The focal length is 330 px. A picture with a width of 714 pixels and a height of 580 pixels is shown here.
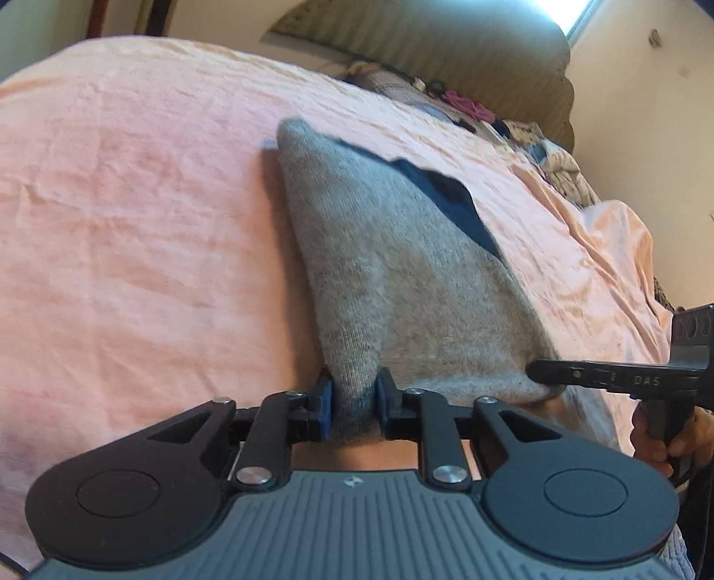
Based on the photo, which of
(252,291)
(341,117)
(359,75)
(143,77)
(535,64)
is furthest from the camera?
(535,64)

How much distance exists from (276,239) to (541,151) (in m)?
1.454

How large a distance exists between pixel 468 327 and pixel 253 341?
0.412 feet

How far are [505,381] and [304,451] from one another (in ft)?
0.447

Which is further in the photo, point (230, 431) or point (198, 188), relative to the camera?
point (198, 188)

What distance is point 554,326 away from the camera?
12.42 inches

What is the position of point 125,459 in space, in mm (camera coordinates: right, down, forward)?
(-51, 36, 56)

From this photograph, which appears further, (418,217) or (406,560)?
(418,217)

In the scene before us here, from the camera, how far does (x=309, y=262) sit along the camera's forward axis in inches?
7.30

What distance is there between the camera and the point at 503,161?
2.356ft

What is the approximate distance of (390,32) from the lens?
1.082m

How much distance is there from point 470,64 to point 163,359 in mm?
1750

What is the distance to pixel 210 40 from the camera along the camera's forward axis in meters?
0.938

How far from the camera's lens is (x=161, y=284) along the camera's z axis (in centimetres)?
15.6

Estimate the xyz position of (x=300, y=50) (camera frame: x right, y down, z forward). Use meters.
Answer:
(-0.209, -1.019, 1.089)

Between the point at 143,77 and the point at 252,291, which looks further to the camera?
the point at 143,77

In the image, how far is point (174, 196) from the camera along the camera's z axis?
19.9 centimetres

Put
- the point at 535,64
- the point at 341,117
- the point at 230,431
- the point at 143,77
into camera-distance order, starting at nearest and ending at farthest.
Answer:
the point at 230,431 < the point at 143,77 < the point at 341,117 < the point at 535,64

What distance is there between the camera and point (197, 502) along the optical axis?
48 mm

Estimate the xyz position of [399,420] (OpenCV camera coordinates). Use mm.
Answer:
(15, 39, 99)

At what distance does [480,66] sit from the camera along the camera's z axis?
4.192 feet

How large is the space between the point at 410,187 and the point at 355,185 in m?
0.059

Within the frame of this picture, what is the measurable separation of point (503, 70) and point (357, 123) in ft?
4.891
